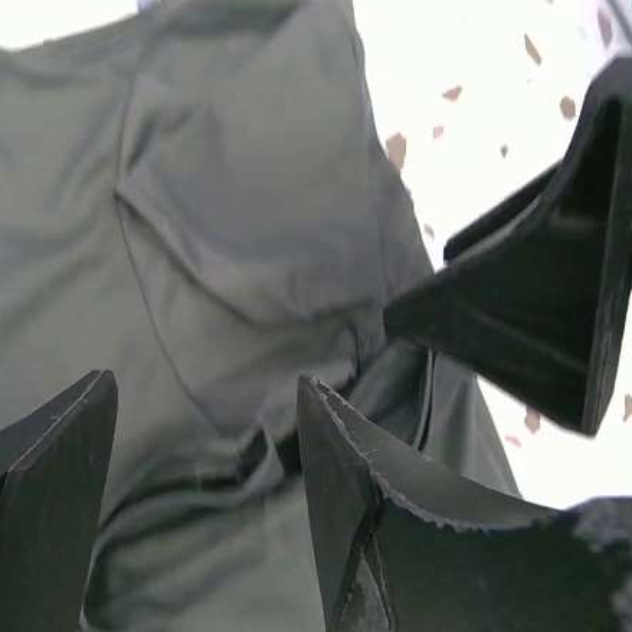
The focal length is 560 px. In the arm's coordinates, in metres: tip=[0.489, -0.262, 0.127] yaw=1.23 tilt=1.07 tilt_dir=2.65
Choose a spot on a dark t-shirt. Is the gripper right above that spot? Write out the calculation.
Dark t-shirt: pixel (159, 197)
Going straight down, the gripper lands at: (148, 395)
Error right in the image: about 0.002 m
Error up in the image: about 0.094 m
Image right, in the arm's axes = (cos(yaw), sin(yaw)) = (cos(1.23), sin(1.23)) = (0.334, 0.942)
Image up, in the arm's axes = (-sin(yaw), cos(yaw)) = (-0.942, 0.334)
Move = error right * image right + error up * image up = 0.002 * (0.334, 0.942) + 0.094 * (-0.942, 0.334) = (-0.088, 0.033) m
New position = tip + move = (0.489, -0.262) + (-0.088, 0.033) = (0.401, -0.229) m
Distance to move = sqrt((-0.088)^2 + 0.033^2) = 0.094 m
Lined up (within 0.02 m)? 0.094 >= 0.02, so no
